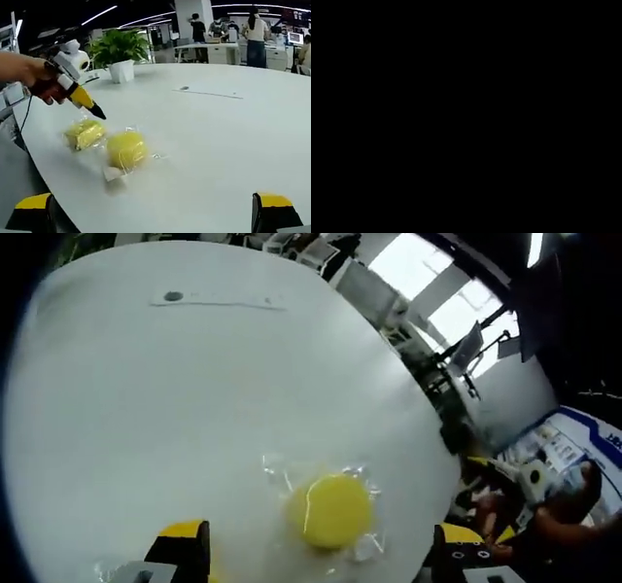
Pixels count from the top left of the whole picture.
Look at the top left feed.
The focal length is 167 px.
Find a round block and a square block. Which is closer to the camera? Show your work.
Round block: at (126, 148), depth ~ 29.9 cm
Square block: at (84, 132), depth ~ 40.0 cm
Compare the depths: 29.9 < 40.0
Answer: round block
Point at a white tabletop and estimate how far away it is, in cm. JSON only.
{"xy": [255, 166], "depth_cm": 25.3}
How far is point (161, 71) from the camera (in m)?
1.109
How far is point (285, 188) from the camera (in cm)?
19.0
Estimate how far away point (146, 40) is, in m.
0.929
